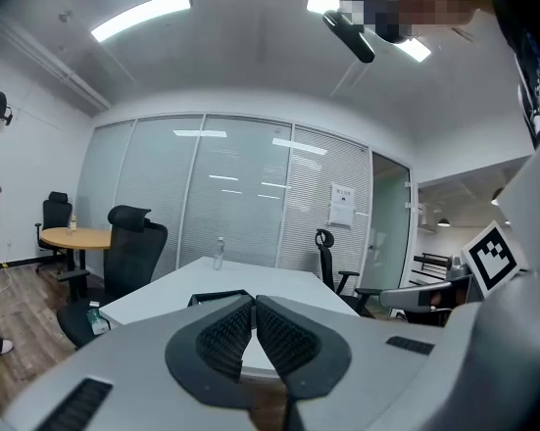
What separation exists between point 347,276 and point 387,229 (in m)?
1.11

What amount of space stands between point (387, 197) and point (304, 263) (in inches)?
64.86

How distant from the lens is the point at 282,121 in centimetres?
167.5

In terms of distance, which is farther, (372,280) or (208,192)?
(372,280)

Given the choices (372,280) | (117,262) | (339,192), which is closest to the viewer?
(117,262)

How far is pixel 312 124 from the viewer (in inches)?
67.24

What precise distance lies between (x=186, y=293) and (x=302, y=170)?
5.215ft

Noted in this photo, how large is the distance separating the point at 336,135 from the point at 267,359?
2196 mm

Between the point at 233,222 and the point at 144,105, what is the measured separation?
7.585 ft

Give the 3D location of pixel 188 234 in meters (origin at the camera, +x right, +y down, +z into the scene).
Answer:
(-0.883, 0.203, 1.456)

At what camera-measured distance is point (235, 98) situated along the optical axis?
5.444ft

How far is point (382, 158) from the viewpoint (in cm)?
189.4

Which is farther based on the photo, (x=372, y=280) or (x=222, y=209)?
(x=372, y=280)

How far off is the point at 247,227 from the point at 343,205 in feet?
3.76

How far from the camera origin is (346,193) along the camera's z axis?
5.596 feet

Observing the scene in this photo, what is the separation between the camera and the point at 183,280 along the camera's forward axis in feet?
2.14

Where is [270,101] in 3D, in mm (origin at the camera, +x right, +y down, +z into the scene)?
(46, -1510, 1712)

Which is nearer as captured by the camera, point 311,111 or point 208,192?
point 208,192

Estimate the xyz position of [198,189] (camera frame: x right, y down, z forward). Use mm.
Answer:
(-781, -297, 1507)

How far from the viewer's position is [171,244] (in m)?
1.42

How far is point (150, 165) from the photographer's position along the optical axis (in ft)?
4.77

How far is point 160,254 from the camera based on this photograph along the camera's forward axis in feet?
2.42

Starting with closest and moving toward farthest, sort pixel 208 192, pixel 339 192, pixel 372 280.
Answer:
1. pixel 208 192
2. pixel 339 192
3. pixel 372 280
